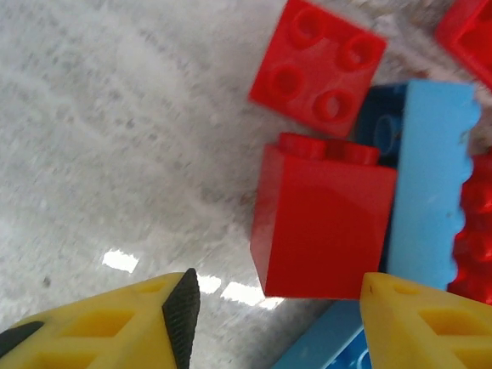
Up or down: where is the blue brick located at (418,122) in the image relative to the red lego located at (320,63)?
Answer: down
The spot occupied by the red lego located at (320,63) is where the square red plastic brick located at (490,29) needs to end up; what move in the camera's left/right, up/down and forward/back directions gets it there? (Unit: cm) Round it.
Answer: left: 5 centimeters, down: 1 centimeter, forward: 0 centimeters
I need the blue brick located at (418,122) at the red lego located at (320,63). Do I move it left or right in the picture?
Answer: left
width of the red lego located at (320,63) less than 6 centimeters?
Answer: yes
